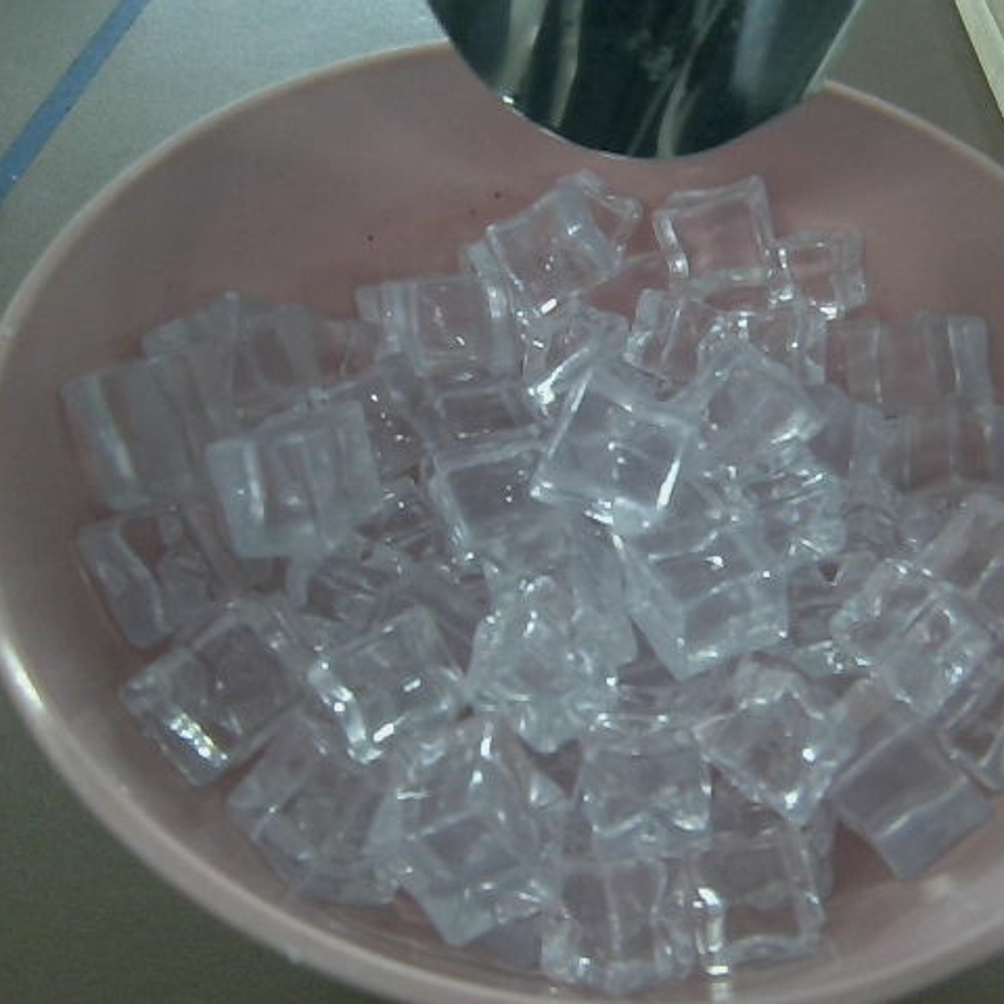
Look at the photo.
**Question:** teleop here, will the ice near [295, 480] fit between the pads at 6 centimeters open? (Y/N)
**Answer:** Y

